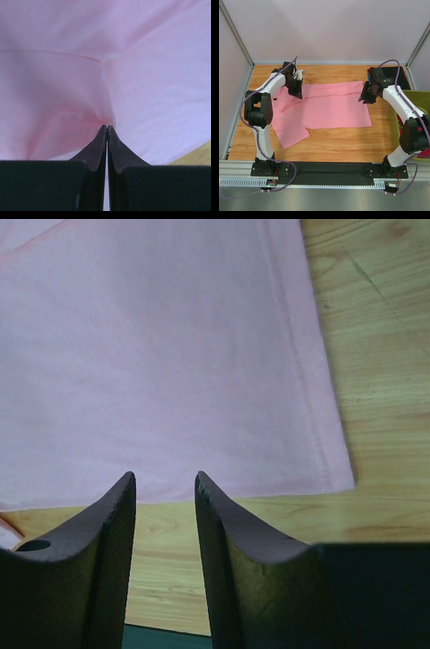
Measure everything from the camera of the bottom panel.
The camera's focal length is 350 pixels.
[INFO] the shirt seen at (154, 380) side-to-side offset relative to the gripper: Left: 0.9 cm.
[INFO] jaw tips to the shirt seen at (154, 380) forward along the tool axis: 12.3 cm.
